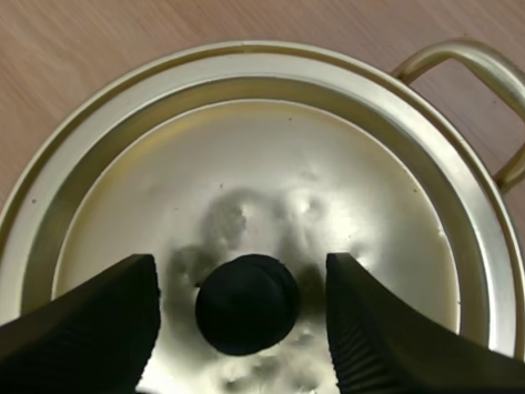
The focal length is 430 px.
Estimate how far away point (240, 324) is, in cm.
11.2
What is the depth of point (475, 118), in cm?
22.1
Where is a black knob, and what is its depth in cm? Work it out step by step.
Pixel: (248, 302)
Endpoints: (226, 263), (268, 347)
Size in the image = √((268 − 226)² + (347 − 263)²) = 94 px
Real size ≈ 2.5 cm
Depth = focal length × real size / size in the image = 430 × 2.5 / 94 = 11.4 cm
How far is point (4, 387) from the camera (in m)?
0.06
